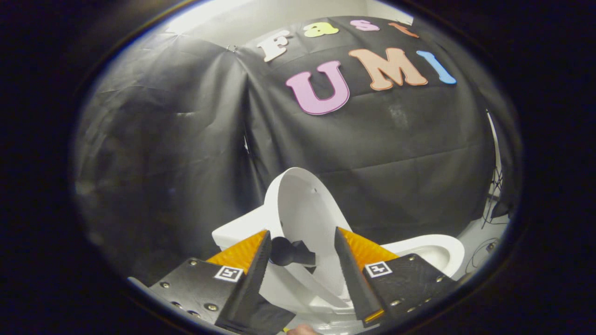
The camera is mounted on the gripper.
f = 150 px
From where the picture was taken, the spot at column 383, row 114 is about 55 cm away.
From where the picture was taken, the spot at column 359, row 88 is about 55 cm away.
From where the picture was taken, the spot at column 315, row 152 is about 71 cm away.
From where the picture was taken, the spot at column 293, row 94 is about 69 cm away.
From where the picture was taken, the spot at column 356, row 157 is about 64 cm away.
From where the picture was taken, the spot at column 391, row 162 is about 58 cm away.
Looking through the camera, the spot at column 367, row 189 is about 65 cm away.
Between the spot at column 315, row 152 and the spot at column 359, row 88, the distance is 42 cm.
